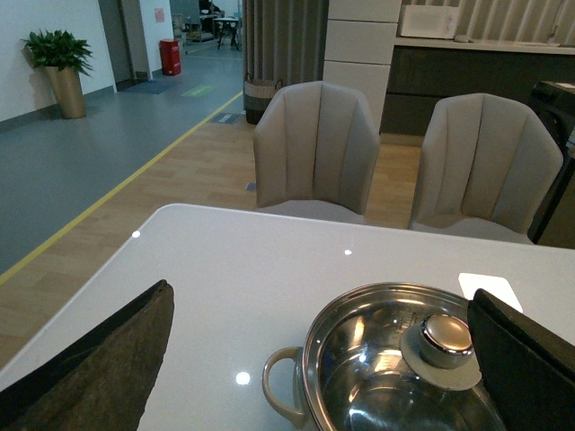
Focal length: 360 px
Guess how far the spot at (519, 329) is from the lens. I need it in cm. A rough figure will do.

8 centimeters

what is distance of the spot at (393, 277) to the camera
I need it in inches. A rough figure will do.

26 inches

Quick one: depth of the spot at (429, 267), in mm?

698 millimeters

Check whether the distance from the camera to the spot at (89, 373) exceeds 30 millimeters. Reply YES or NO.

YES

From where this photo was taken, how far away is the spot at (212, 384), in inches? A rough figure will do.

18 inches

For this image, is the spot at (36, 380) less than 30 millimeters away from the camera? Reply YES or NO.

NO

